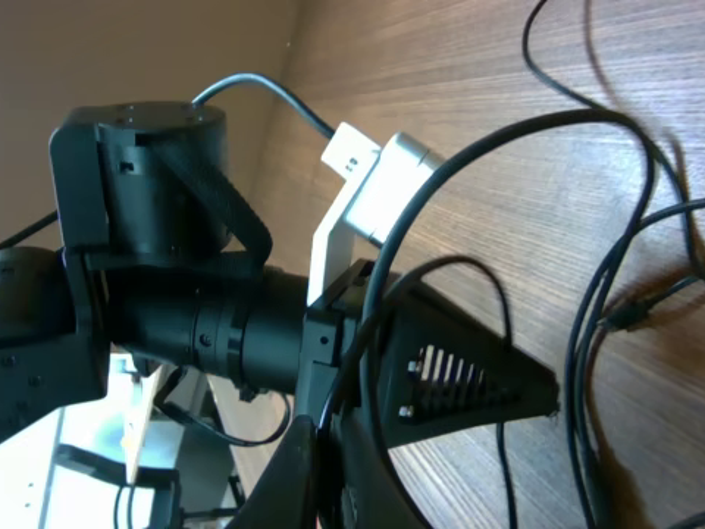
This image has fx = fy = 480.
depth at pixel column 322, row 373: 17.6 centimetres
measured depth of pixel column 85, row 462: 221.9 centimetres
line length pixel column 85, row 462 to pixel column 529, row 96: 258.9 centimetres
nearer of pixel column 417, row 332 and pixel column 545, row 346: pixel column 417, row 332
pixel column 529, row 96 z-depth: 32.0 centimetres
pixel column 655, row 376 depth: 22.6 centimetres
